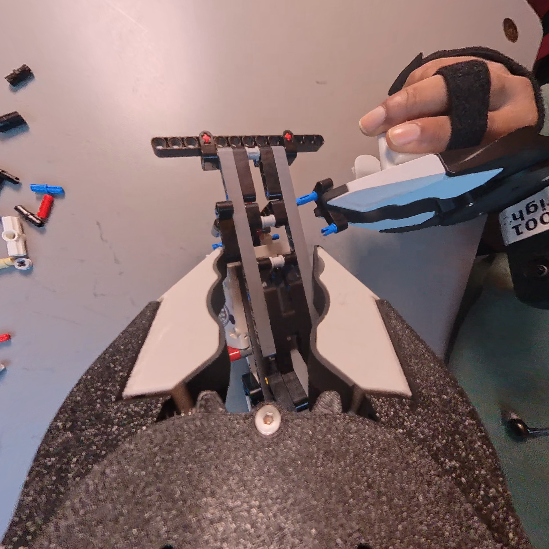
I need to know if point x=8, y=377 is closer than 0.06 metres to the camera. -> No.
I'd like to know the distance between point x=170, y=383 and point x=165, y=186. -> 0.163 metres.
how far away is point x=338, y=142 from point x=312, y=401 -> 0.234 metres.
